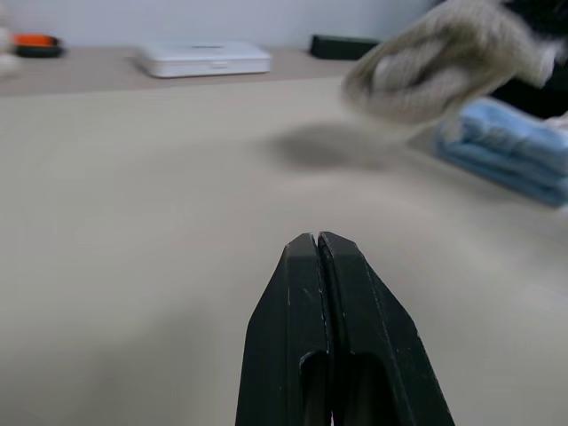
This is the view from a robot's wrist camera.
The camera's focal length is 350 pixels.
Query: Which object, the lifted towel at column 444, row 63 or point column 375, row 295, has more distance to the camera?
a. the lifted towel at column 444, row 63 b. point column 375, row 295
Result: a.
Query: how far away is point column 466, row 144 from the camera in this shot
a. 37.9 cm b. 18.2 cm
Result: a.
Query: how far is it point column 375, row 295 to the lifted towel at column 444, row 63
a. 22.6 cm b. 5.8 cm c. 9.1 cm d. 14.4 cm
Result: a.
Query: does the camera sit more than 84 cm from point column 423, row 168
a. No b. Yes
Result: a.
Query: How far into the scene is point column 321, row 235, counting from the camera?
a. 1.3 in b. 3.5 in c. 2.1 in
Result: b.
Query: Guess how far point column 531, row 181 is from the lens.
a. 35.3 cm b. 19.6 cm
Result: a.
